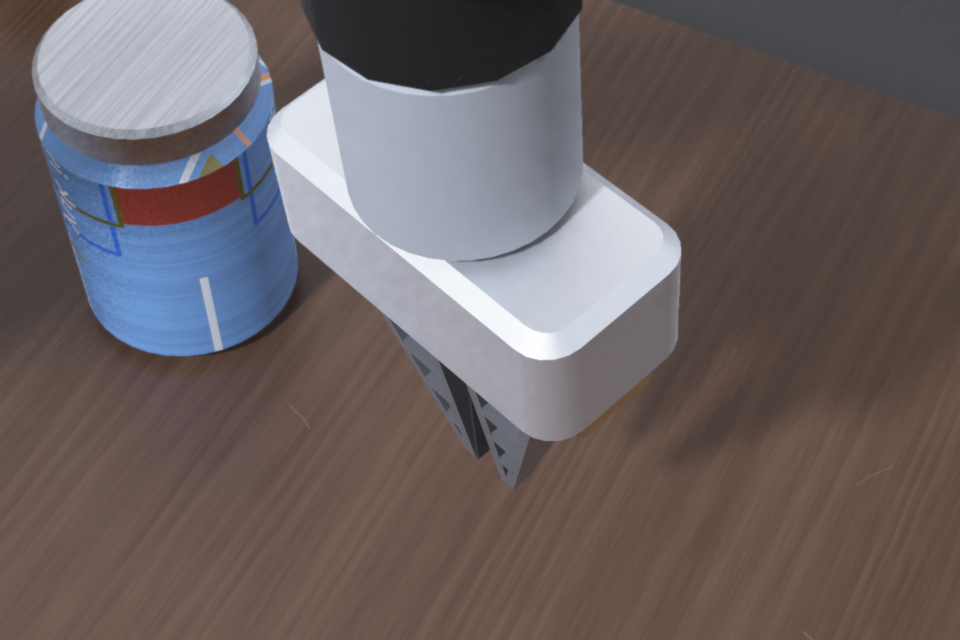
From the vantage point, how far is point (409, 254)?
35.9cm

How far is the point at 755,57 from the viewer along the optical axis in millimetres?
669

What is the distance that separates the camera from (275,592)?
52.9 cm

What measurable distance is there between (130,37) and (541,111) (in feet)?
0.767

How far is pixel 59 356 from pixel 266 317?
0.072 meters

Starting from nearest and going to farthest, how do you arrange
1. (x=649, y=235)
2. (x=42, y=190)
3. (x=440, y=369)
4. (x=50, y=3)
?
1. (x=649, y=235)
2. (x=440, y=369)
3. (x=42, y=190)
4. (x=50, y=3)

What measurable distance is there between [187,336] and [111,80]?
0.317 ft

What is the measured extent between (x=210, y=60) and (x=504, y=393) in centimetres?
19.7

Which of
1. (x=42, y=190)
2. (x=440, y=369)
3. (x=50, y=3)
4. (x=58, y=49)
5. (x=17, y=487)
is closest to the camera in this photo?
(x=440, y=369)

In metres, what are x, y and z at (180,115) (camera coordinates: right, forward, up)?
(-0.087, 0.501, 0.059)

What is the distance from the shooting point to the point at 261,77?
0.534m

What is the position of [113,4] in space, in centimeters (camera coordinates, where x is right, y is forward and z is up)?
(-11.2, 53.0, 9.7)

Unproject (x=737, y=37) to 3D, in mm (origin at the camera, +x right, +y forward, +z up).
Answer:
(242, 1629, 266)

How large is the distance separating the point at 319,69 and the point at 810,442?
9.52 inches

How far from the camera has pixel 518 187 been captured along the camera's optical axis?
33.6 cm

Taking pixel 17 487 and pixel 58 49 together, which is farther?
pixel 17 487

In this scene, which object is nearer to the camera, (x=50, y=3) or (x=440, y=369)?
(x=440, y=369)

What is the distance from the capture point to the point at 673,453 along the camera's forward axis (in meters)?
0.558

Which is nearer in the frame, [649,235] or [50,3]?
[649,235]

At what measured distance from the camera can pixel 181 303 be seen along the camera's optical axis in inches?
21.83

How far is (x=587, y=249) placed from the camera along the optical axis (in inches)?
13.89

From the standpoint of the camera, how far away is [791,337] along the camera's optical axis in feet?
1.925

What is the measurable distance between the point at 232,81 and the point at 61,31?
0.190 ft
